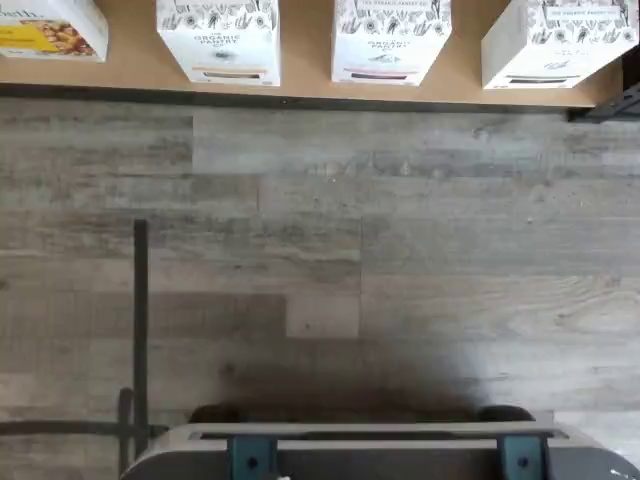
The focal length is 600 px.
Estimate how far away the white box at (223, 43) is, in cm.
64.7
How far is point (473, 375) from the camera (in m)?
0.875
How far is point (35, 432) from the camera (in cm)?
85.7
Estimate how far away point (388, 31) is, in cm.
63.4
